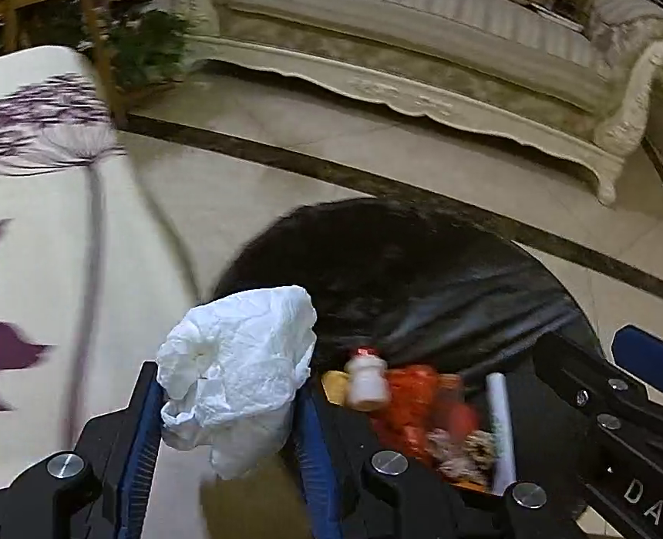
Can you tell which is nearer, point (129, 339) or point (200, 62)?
point (129, 339)

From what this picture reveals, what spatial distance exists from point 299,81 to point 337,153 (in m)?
0.43

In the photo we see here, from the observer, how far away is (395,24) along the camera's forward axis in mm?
1246

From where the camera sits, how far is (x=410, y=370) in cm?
32.0

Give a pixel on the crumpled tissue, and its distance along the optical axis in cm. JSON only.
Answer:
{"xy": [240, 373], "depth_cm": 9.7}

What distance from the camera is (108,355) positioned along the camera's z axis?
150 mm

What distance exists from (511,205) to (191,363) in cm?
140.6

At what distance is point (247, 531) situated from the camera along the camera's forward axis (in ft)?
0.40

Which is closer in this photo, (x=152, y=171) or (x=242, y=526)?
(x=242, y=526)

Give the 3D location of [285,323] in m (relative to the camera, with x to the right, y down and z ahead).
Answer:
(-0.010, 0.012, 0.106)

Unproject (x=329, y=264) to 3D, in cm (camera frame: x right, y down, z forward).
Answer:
(-0.1, -0.4, 37.0)

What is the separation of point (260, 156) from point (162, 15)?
0.55 metres

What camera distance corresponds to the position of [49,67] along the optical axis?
0.944ft

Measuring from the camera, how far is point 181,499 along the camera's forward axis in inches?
4.87

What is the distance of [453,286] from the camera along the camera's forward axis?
1.157 ft

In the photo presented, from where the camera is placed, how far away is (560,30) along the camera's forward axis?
1.21 meters

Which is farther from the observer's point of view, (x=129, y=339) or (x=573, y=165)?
(x=573, y=165)

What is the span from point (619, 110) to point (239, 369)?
64.06 inches
